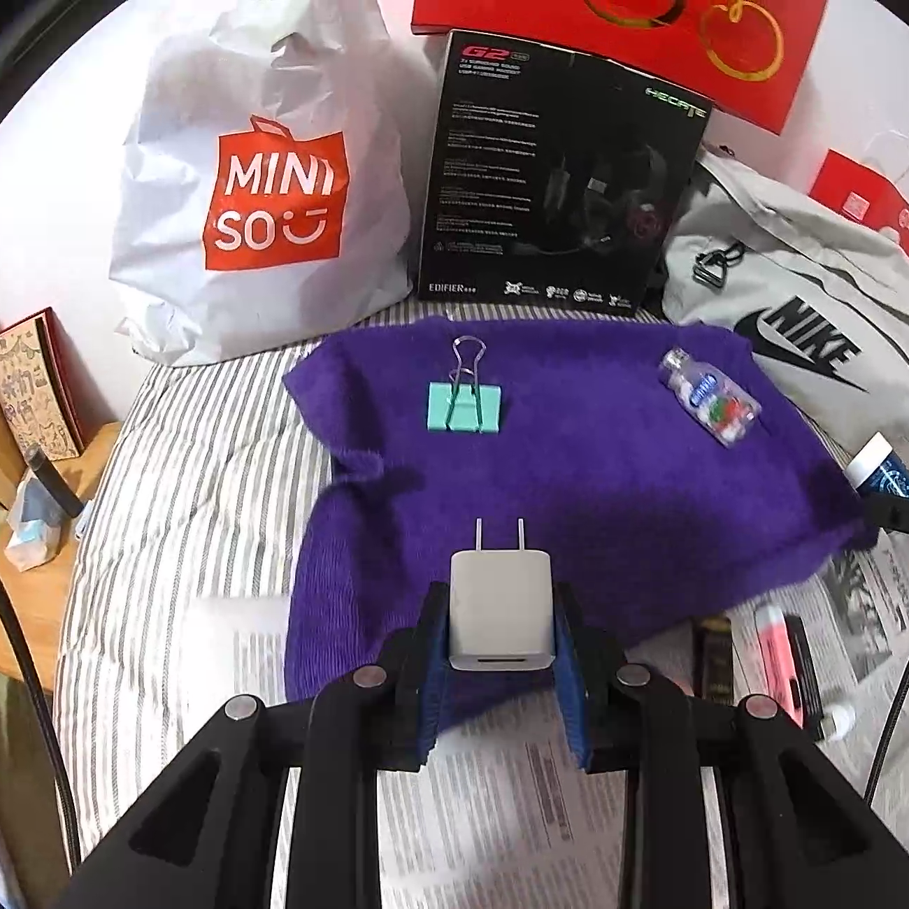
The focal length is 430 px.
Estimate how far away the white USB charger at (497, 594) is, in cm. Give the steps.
Physical size ≈ 2.5 cm
Edge pixels: (450, 594), (552, 594)
Apparent size = 552 - 450 = 102 px
Distance from the camera = focal length * physical size / apparent size = 430 * 2.5 / 102 = 10.5 cm
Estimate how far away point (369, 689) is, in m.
0.069
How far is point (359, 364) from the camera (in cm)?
24.4
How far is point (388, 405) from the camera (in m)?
0.249
